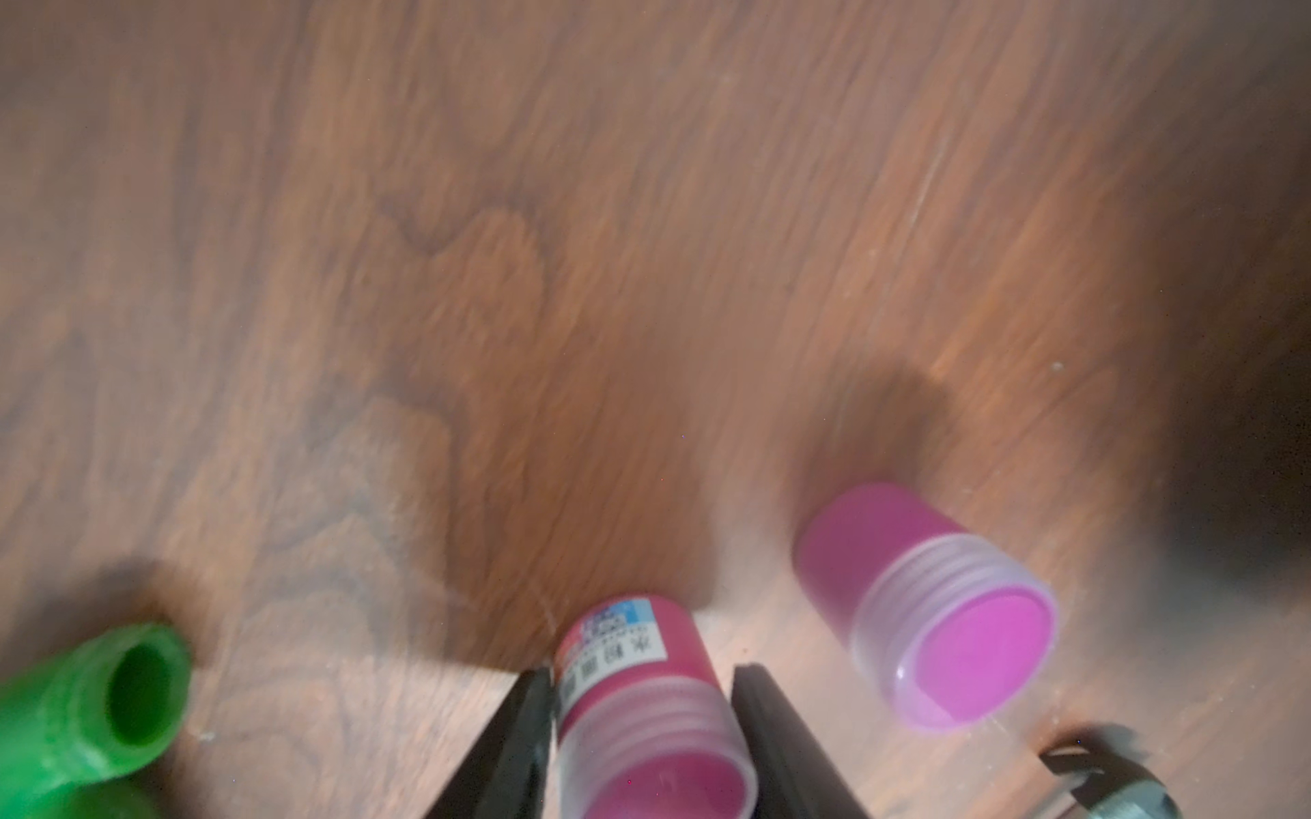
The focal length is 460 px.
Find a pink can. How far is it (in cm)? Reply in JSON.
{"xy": [653, 746], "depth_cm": 6.7}
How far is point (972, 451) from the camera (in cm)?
10.4
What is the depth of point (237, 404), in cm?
6.9
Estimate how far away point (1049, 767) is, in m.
0.159
